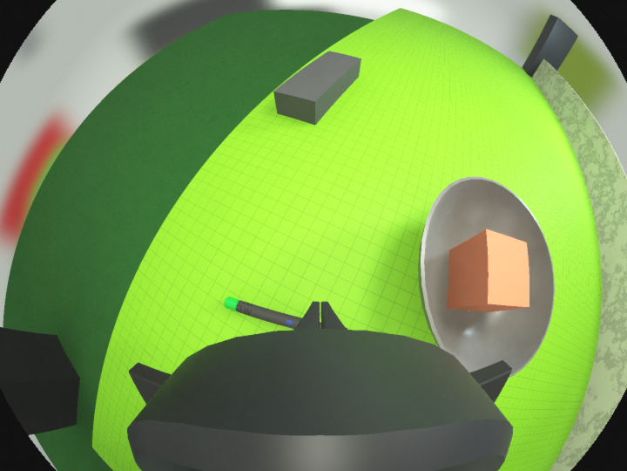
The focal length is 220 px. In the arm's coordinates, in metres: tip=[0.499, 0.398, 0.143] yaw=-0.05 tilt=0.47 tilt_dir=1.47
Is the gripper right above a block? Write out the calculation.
Block: pixel (488, 274)
Going straight down, the gripper lands at: (318, 310)
Error right in the picture: about 0.130 m
Error up in the picture: about 0.015 m
Picture right, in the arm's axes = (cos(yaw), sin(yaw)) = (cos(-0.05), sin(-0.05)) = (0.999, -0.050)
Picture up, in the arm's axes = (-sin(yaw), cos(yaw)) = (0.050, 0.999)
Move = error right * picture right + error up * picture up = 0.130 * (0.999, -0.050) + 0.015 * (0.050, 0.999) = (0.131, 0.008) m
New position = tip + move = (0.499, 0.398) + (0.131, 0.008) = (0.630, 0.406) m
Length of the move = sqrt(0.131^2 + 0.008^2) = 0.131 m
Lined up (within 0.02 m)? 0.131 >= 0.02, so no
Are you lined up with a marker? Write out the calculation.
Marker: pixel (263, 313)
Going straight down, the gripper lands at: (318, 310)
Error right in the picture: about -0.046 m
Error up in the picture: about -0.003 m
Picture right, in the arm's axes = (cos(yaw), sin(yaw)) = (cos(-0.05), sin(-0.05)) = (0.999, -0.050)
Picture up, in the arm's axes = (-sin(yaw), cos(yaw)) = (0.050, 0.999)
Move = error right * picture right + error up * picture up = -0.046 * (0.999, -0.050) + (-0.003) * (0.050, 0.999) = (-0.046, -0.001) m
New position = tip + move = (0.499, 0.398) + (-0.046, -0.001) = (0.453, 0.397) m
Length of the move = sqrt((-0.046)^2 + (-0.001)^2) = 0.046 m
Lined up (within 0.02 m)? 0.046 >= 0.02, so no
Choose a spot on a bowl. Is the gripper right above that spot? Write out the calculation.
Bowl: pixel (479, 328)
Going straight down, the gripper lands at: (318, 310)
Error right in the picture: about 0.168 m
Error up in the picture: about -0.036 m
Picture right, in the arm's axes = (cos(yaw), sin(yaw)) = (cos(-0.05), sin(-0.05)) = (0.999, -0.050)
Picture up, in the arm's axes = (-sin(yaw), cos(yaw)) = (0.050, 0.999)
Move = error right * picture right + error up * picture up = 0.168 * (0.999, -0.050) + (-0.036) * (0.050, 0.999) = (0.166, -0.044) m
New position = tip + move = (0.499, 0.398) + (0.166, -0.044) = (0.665, 0.354) m
Length of the move = sqrt(0.166^2 + (-0.044)^2) = 0.172 m
Lined up (within 0.02 m)? 0.172 >= 0.02, so no
